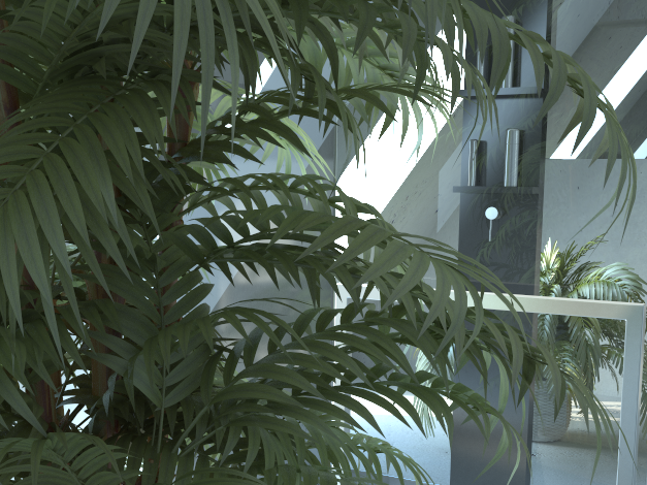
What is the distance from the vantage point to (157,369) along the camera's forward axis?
848mm

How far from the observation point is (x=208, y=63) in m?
0.51

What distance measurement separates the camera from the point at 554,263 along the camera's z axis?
6.21 ft

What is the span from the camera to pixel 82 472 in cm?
79

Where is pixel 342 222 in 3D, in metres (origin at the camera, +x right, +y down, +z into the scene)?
(0.01, -0.01, 0.66)

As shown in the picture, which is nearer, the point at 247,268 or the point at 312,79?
the point at 312,79

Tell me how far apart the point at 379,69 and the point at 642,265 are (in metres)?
0.90

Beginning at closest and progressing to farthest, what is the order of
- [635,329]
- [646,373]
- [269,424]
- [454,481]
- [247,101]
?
[269,424]
[247,101]
[635,329]
[646,373]
[454,481]

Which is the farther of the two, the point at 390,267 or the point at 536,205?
the point at 536,205

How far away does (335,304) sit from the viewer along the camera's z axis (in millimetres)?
1986

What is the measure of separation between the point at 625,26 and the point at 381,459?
41.5 inches

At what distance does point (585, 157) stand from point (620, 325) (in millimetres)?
341

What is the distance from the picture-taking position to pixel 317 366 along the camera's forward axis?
2.68 ft

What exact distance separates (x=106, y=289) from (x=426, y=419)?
145 cm

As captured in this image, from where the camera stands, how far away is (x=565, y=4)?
73.3 inches

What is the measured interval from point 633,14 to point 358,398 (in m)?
0.99

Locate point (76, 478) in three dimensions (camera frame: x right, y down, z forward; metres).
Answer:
(-0.22, 0.21, 0.79)

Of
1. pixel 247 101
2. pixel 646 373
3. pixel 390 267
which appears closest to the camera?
pixel 390 267

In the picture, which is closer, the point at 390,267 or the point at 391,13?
the point at 390,267

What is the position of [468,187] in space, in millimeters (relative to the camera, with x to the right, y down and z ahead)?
(308, -116, 1970)

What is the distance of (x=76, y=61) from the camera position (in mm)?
800

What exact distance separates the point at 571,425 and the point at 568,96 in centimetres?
67

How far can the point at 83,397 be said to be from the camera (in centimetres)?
91
